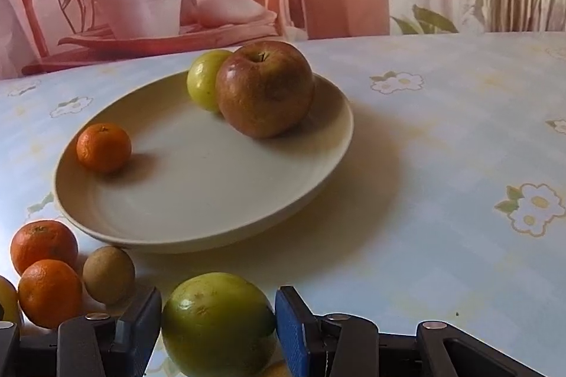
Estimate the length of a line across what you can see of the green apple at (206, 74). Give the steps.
Actual span ≈ 4.3 cm
Endpoints: (200, 106), (212, 50)
Span in pixels = sqrt((212 - 200)^2 + (106 - 50)^2) = 57 px
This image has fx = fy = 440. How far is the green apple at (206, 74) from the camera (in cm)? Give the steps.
Distance = focal length * actual span / span in pixels = 440 * 4.3 / 57 = 33.2 cm
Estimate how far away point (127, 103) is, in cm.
34.5
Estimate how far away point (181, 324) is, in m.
0.132
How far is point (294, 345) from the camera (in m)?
0.104
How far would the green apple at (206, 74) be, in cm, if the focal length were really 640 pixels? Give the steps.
Distance = focal length * actual span / span in pixels = 640 * 4.3 / 57 = 48.3 cm
